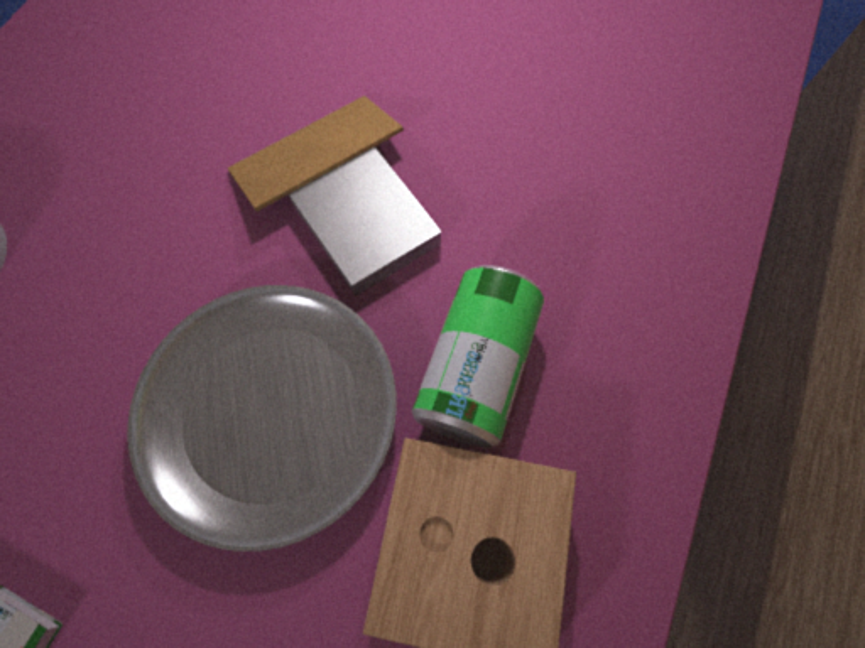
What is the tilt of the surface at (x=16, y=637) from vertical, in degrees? 90
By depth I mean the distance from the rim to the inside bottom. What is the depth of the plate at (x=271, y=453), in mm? 19
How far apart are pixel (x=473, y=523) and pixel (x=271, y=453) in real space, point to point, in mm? 163
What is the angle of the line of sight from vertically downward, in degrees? 20
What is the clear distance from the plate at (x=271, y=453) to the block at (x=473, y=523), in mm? 11
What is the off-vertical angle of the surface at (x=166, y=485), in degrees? 57
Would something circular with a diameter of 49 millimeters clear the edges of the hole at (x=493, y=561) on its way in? No
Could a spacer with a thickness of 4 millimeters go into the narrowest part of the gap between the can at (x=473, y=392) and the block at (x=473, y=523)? Yes
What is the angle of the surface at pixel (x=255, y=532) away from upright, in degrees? 56
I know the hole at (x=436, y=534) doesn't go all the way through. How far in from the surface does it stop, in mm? 3
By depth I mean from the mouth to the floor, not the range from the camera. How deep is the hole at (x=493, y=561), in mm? 42
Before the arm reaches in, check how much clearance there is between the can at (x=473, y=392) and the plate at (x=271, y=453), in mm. 13
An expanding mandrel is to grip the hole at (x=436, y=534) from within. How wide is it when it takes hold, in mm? 22
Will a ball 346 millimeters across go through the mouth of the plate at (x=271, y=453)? No
